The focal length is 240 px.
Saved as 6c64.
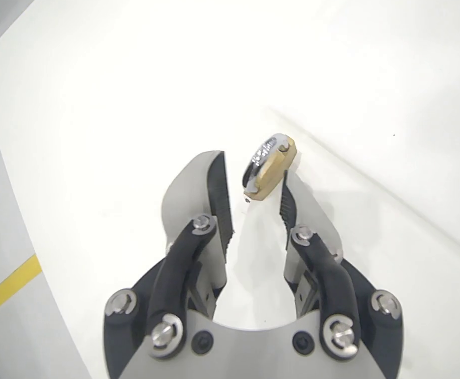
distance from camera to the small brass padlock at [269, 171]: 148 mm
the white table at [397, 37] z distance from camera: 147 mm
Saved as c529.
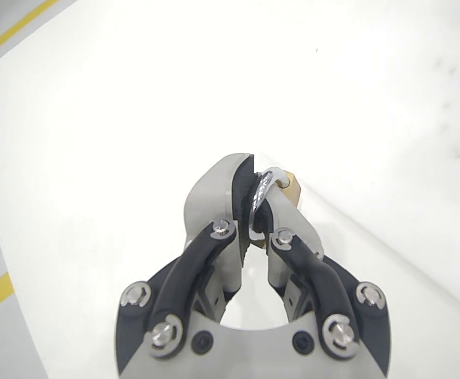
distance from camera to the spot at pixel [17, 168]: 254 mm
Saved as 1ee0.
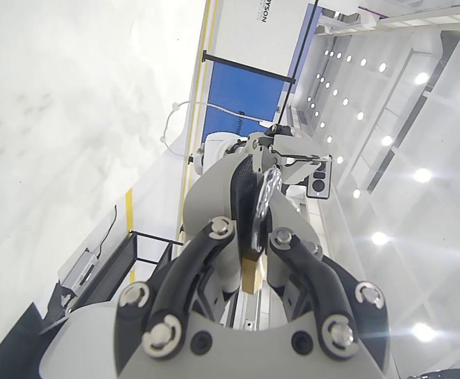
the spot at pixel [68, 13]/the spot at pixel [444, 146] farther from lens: the spot at pixel [444, 146]
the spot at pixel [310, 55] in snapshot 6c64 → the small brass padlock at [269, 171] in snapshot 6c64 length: 98 mm
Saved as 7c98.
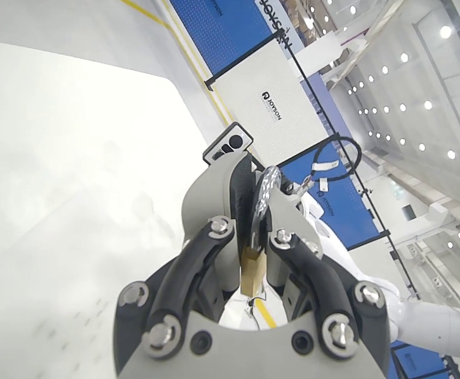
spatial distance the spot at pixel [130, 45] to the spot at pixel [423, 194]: 8329 mm
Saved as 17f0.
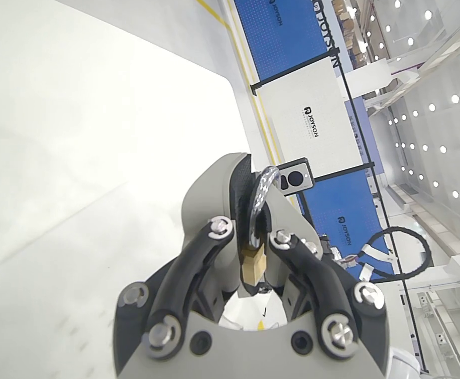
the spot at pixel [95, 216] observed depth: 265 mm
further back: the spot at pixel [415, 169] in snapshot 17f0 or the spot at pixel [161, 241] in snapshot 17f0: the spot at pixel [415, 169] in snapshot 17f0
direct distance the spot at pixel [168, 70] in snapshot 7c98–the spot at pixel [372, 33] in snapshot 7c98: 6568 mm
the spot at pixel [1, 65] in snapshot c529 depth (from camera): 289 mm
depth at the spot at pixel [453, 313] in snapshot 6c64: 134 mm
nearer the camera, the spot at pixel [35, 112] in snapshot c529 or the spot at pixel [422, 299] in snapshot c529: the spot at pixel [422, 299] in snapshot c529
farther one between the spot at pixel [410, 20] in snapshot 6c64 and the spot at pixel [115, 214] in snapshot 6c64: the spot at pixel [115, 214] in snapshot 6c64
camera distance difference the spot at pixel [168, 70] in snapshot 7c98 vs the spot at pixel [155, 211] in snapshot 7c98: 1873 mm
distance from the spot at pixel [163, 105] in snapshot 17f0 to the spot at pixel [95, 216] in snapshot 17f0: 216 mm
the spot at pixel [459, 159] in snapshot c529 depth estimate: 162 mm
